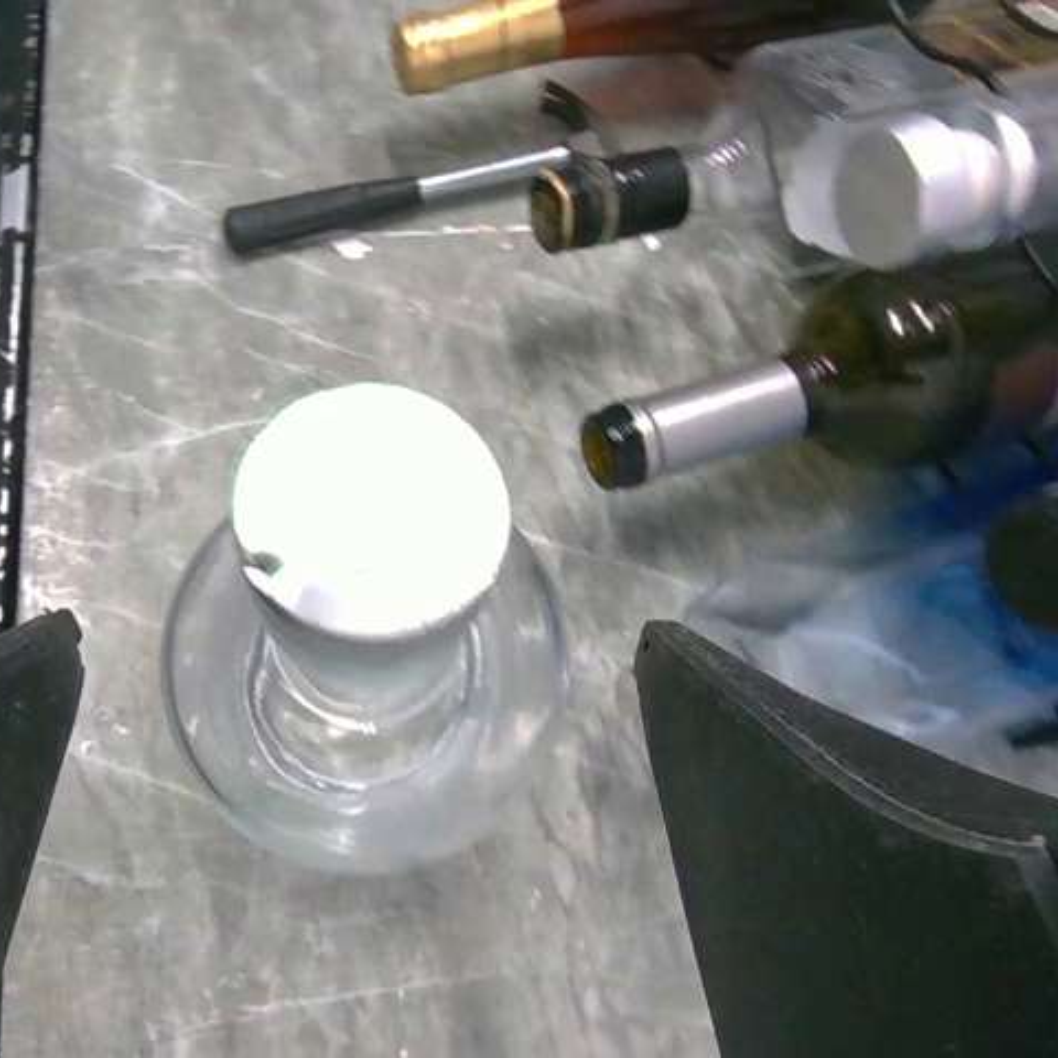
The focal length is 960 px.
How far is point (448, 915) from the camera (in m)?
0.321
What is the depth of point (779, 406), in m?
0.309
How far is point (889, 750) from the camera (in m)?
0.092
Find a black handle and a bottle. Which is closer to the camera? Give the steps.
Black handle: pixel (265, 225), depth: about 38.5 cm
Bottle: pixel (362, 627), depth: about 10.7 cm
Compare the depths: 10.7 < 38.5
Answer: bottle
